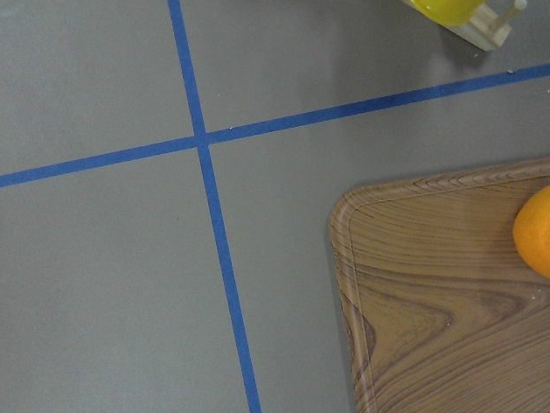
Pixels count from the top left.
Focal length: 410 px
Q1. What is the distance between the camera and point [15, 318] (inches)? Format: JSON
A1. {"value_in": 14.0}

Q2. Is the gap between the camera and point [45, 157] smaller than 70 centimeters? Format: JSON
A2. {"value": true}

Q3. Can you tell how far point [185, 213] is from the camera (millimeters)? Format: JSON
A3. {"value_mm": 350}

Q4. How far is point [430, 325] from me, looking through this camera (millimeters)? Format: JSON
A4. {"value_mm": 329}

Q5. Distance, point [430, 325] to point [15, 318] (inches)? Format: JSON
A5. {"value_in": 14.0}

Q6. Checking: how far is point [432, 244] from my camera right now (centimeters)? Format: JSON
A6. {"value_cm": 32.8}

